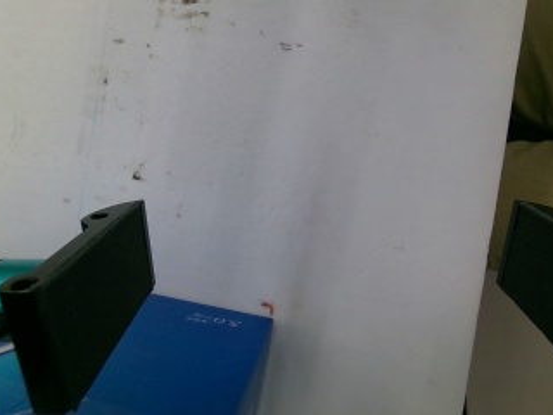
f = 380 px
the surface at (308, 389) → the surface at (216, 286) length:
0.10 metres.
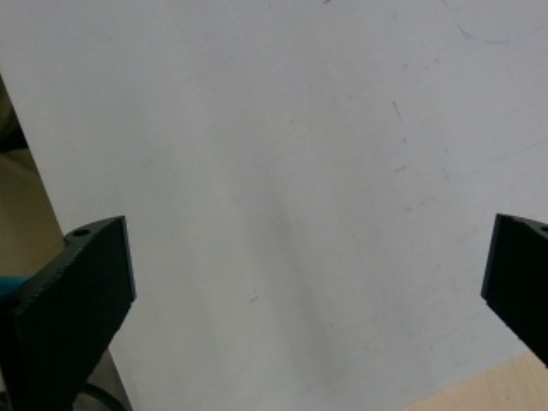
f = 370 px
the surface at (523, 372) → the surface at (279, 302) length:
0.16 metres.
